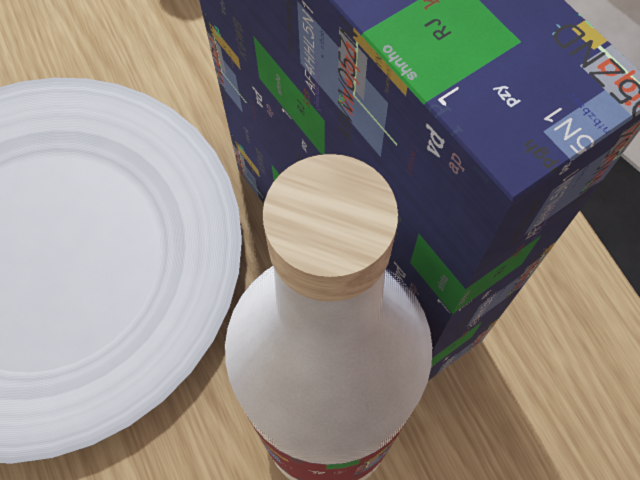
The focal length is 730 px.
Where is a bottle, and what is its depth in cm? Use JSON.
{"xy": [328, 325], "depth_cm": 19.1}
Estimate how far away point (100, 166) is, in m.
0.505
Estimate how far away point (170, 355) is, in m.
0.442
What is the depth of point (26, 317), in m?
0.464
